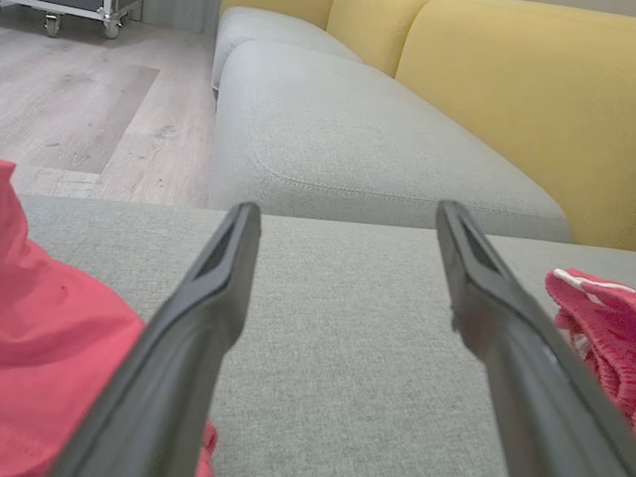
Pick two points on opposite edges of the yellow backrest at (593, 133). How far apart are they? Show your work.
Actual size ≈ 42.6 cm
Endpoints: (572, 232), (620, 16)
Size in the image = sqrt((620 - 572)^2 + (232 - 16)^2) = 221 px
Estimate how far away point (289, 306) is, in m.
0.283
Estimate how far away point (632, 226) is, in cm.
72.8
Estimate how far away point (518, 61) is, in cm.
102.6
